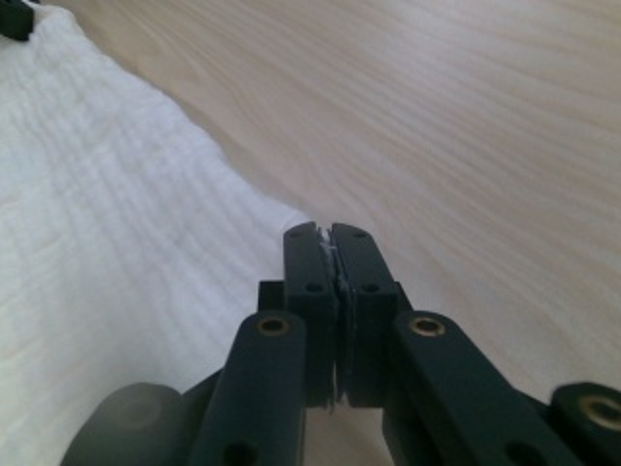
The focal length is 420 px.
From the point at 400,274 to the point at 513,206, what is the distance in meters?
0.047

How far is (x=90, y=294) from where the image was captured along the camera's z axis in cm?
14.2

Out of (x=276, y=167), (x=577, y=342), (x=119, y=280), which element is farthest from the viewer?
(x=276, y=167)

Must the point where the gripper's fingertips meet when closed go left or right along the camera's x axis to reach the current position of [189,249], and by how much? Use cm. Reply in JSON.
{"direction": "left", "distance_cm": 4.5}

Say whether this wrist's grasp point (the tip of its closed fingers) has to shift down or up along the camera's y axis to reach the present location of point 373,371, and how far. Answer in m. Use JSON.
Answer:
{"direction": "down", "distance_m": 0.019}

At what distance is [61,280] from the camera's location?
151 mm

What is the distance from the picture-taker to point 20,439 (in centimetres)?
10.7

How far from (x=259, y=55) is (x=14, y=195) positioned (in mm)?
132

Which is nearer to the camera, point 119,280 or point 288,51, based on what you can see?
point 119,280

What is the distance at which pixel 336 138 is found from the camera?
6.89 inches

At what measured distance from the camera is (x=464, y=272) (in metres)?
0.138

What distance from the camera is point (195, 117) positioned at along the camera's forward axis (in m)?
0.193

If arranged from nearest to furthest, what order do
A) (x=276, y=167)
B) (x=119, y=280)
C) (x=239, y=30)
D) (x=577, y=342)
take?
(x=577, y=342)
(x=119, y=280)
(x=276, y=167)
(x=239, y=30)

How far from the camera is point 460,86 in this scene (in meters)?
0.183

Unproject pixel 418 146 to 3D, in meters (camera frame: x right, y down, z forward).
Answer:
(0.042, -0.034, 0.168)

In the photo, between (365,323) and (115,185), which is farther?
(115,185)

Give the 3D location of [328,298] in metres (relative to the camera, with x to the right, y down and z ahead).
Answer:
(0.003, 0.012, 0.077)

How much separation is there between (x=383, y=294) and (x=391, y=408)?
0.80 inches

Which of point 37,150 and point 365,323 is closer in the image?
point 365,323

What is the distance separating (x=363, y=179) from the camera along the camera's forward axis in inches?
6.37

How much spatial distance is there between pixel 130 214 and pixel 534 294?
145 millimetres

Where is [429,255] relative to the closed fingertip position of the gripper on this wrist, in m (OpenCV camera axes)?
(0.037, 0.001, 0.029)

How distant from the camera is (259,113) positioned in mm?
189

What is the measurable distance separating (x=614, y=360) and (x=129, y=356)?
0.443 ft

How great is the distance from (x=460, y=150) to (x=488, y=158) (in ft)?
0.033

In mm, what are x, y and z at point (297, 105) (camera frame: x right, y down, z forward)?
(-6, -57, 189)

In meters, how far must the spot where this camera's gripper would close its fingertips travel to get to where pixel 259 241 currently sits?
0.030
